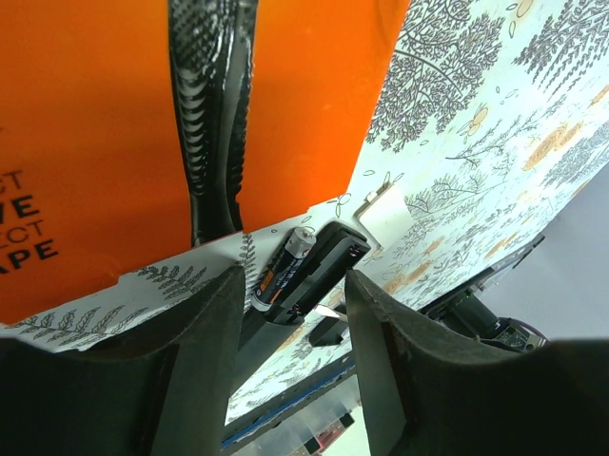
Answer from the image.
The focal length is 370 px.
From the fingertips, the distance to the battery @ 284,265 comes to 8 mm.
